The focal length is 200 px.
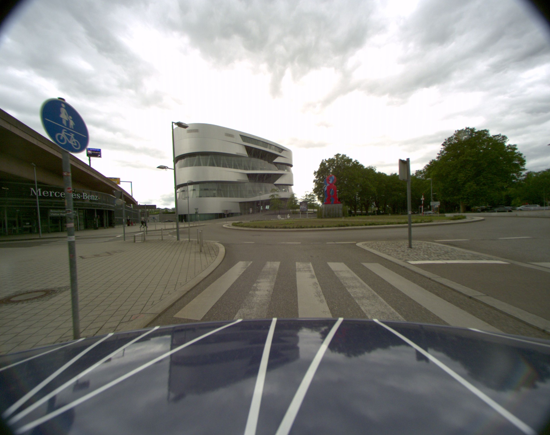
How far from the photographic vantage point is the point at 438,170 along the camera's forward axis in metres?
49.9

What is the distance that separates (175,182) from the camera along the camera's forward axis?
530 inches

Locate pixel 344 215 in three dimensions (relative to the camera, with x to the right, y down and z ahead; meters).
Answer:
(11.99, -0.28, 34.03)

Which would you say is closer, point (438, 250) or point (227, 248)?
point (438, 250)

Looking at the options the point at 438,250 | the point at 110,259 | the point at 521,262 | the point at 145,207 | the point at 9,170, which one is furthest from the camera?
the point at 9,170

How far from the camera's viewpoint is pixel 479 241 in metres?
9.33

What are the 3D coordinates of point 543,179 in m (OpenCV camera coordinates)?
(91.34, -12.92, 66.72)

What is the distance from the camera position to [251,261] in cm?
760

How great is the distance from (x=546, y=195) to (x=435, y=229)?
3897 inches

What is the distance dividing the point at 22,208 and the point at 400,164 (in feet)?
158

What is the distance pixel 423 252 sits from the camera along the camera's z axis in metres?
7.26

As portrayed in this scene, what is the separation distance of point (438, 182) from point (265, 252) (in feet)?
198

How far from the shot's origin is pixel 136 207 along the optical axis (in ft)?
69.3

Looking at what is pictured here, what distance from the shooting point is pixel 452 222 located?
17.5 meters

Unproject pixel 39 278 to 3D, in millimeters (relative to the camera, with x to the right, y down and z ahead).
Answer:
(-6912, 1773, 5714)

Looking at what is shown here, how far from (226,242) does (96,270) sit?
768 cm

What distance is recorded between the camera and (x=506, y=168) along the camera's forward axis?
4442 centimetres

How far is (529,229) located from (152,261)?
2162 cm

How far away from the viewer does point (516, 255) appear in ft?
21.5

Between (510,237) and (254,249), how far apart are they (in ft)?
43.7

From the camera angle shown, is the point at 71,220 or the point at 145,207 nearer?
the point at 145,207

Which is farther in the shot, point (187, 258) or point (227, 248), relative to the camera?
point (227, 248)

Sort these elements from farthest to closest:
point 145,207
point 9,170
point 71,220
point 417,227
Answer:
point 71,220, point 9,170, point 145,207, point 417,227
